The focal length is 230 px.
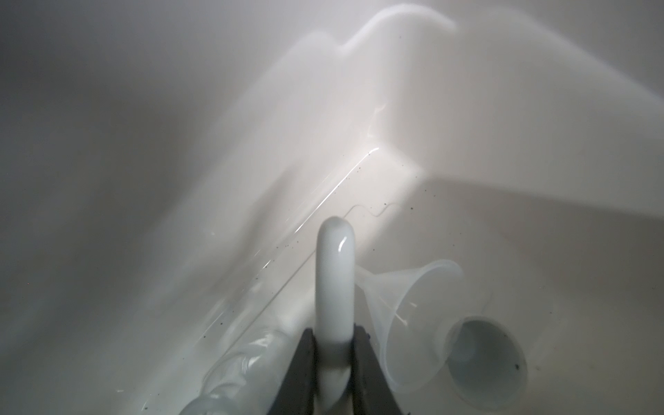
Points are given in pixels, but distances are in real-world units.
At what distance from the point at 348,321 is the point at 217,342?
0.461 ft

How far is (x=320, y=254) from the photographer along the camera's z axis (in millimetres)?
82

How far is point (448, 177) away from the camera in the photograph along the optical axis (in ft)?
0.548

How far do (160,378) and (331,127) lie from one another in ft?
0.672

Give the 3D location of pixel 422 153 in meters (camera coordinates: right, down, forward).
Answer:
(0.065, -0.037, 0.169)

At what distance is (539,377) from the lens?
0.528ft

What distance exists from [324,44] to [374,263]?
0.135m

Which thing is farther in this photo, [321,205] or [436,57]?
[321,205]

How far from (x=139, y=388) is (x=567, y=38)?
0.293 metres

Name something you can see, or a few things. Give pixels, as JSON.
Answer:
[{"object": "pestle", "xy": [334, 268]}]

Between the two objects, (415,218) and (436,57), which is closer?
(436,57)

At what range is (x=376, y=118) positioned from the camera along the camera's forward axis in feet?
0.576

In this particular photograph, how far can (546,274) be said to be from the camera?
6.58 inches

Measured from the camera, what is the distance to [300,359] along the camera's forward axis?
0.075 meters

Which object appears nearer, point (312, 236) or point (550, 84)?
point (550, 84)

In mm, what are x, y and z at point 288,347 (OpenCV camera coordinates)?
(-31, 92, 164)

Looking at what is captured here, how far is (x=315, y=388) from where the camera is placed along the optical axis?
0.076 meters

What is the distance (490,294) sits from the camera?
0.169 meters
